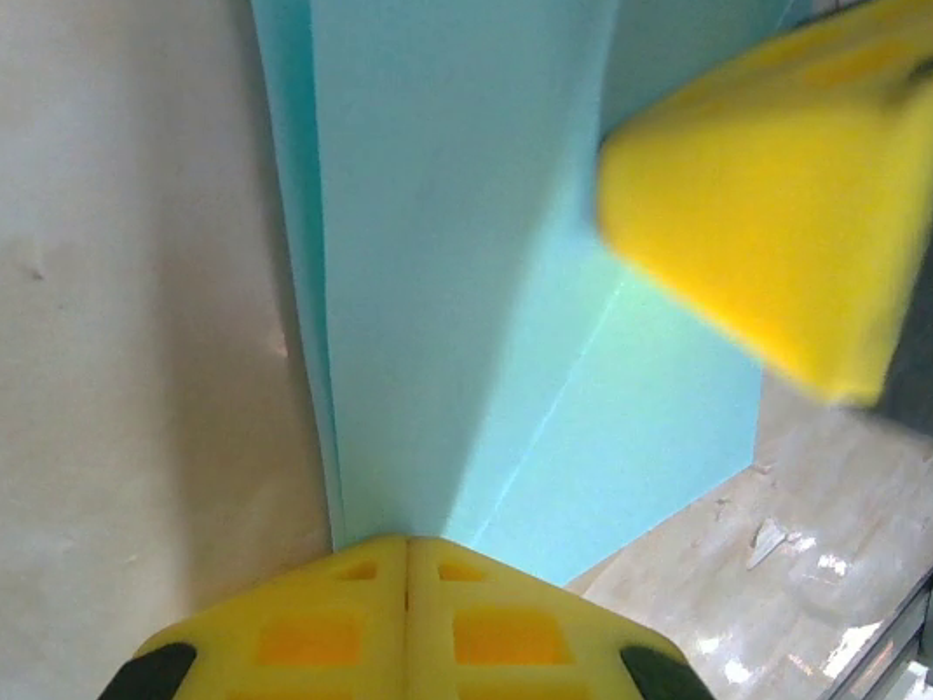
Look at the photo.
Tell me whether the hand should shift up or down, as the wrist camera sees it, to point at the paper at (447, 247).
A. down B. up
B
Quick one: depth of the paper at (447, 247)?
A. 0.177 meters B. 0.082 meters
B
